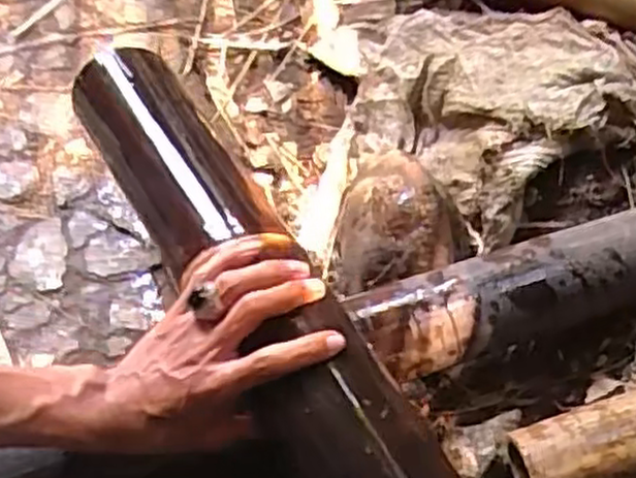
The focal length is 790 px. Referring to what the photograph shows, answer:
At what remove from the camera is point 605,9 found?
2.760 feet

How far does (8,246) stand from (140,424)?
13.82 inches

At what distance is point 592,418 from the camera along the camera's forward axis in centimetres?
56.9

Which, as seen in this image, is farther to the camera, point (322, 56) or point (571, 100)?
point (322, 56)

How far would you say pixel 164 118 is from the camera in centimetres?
65.0

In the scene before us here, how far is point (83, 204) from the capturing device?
31.93 inches

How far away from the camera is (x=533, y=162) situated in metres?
0.722

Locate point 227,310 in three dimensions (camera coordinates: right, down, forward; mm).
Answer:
(-55, 45, 497)

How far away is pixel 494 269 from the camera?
63.0 centimetres

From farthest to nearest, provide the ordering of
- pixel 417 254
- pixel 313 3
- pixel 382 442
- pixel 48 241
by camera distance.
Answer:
pixel 313 3 → pixel 48 241 → pixel 417 254 → pixel 382 442

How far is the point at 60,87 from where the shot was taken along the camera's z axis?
0.914m

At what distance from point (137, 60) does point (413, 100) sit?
30.5 cm

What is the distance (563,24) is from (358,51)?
24.7 centimetres

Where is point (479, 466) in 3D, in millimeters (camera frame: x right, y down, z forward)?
(128, 180, 606)

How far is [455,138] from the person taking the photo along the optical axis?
2.671 ft

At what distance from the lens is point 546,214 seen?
0.733 metres

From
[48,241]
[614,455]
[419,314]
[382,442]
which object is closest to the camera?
[382,442]

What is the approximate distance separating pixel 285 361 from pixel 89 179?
1.412ft

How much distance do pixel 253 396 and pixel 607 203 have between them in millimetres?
402

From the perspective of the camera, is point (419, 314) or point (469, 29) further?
point (469, 29)

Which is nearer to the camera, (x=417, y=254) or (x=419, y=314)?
(x=419, y=314)

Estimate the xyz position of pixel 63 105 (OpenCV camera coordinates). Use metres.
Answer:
(-0.269, -0.141, 0.886)

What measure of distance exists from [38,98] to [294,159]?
0.942ft
